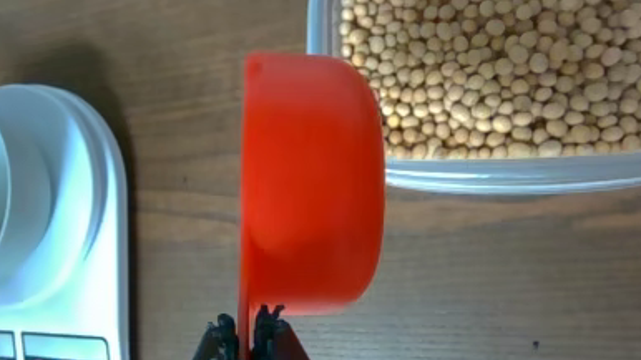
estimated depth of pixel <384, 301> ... 29 cm.
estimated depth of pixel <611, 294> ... 26 cm.
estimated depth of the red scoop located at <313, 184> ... 10 cm.
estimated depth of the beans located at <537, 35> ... 23 cm.
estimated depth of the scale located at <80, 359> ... 31 cm.
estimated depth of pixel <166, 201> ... 32 cm.
